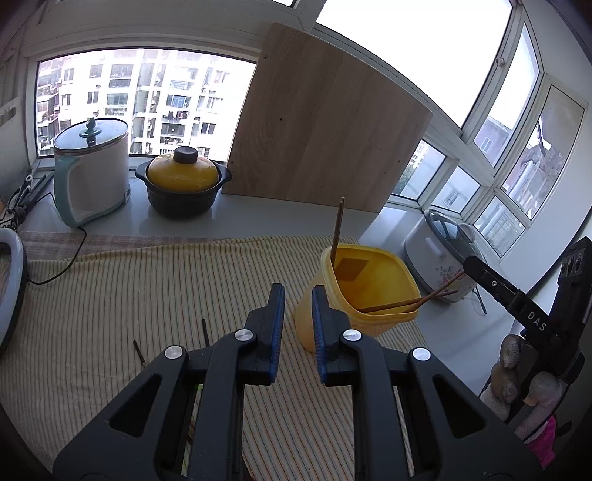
> What depth does the camera see the surface at column 258, row 41 at?
Approximately 13.1 in.
> Could you estimate how far the surface at column 345, row 283 is from the camera?
Approximately 14.0 in.
> Give the depth of the surface at column 246, row 139 relative to the camera.
Approximately 18.0 in.
> How much farther off is the surface at column 421, row 168 than the surface at column 395, row 133?
Approximately 12.7 in.
> Could you estimate how far the surface at column 178, row 204 is from the camera?
Approximately 14.7 in.
> Checking: how far is the surface at column 351, row 363 from my camera right now?
Approximately 2.7 in.
> Length of the straight line joining the surface at column 421, row 168 and the surface at column 258, row 41?
Approximately 33.9 in.
